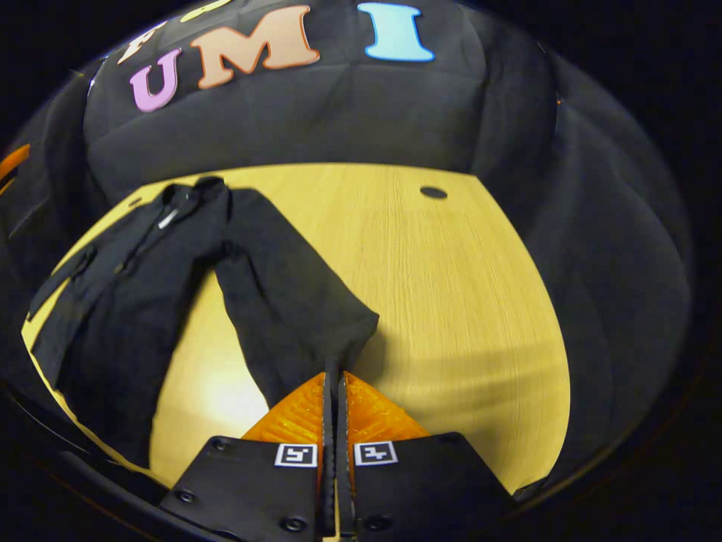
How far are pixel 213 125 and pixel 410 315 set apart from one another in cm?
79.2

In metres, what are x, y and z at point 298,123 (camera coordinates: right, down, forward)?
(-0.146, -0.455, 0.545)

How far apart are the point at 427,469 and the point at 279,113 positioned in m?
0.761

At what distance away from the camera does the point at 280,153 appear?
61.7 centimetres

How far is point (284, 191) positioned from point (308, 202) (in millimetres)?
79

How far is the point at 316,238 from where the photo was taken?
0.309 metres

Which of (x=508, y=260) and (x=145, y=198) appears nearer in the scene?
(x=508, y=260)

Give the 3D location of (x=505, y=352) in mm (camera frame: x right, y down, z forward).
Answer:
(147, 85, 204)

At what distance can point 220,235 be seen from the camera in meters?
0.309

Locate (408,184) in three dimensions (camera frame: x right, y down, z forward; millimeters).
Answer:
(94, -187, 441)

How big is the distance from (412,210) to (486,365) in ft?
0.872

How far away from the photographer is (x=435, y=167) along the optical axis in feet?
1.979

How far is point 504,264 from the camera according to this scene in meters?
0.293

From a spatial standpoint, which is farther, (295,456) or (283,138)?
(283,138)

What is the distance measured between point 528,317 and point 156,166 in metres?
1.128

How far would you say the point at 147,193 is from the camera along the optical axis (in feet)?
1.791

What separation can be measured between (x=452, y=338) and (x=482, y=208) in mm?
306

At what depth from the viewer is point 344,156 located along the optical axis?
0.615 metres

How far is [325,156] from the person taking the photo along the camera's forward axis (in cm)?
61.7

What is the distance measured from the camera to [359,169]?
0.489 metres

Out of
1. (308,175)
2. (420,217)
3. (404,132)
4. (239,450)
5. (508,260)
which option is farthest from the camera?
(404,132)

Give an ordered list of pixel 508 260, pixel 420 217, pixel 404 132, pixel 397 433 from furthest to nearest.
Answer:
pixel 404 132 > pixel 420 217 > pixel 508 260 > pixel 397 433

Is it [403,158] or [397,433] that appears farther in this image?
[403,158]
